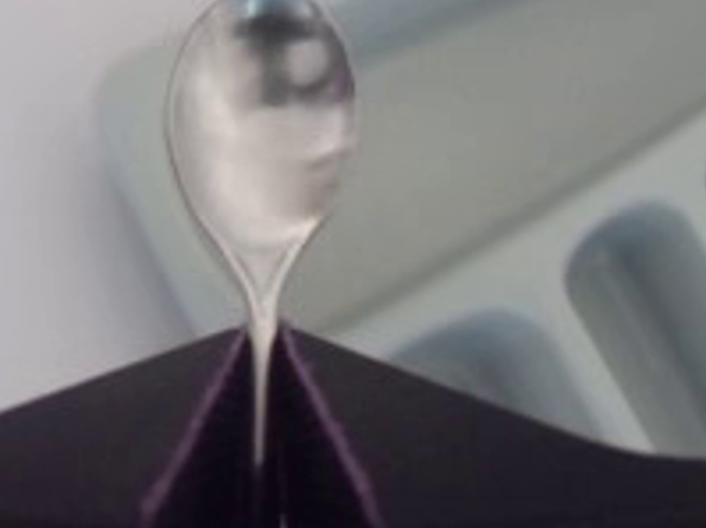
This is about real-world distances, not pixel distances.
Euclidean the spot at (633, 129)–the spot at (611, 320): 7 centimeters.
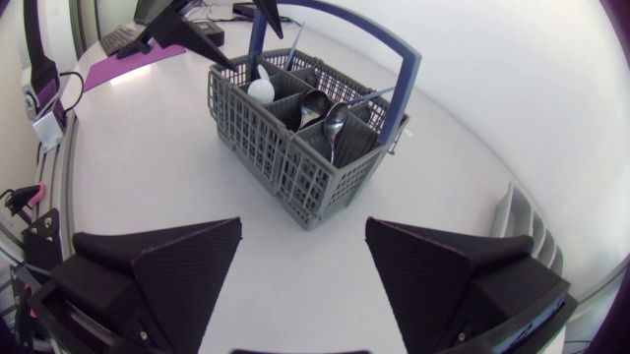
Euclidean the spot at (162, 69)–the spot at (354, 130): 53 centimeters.
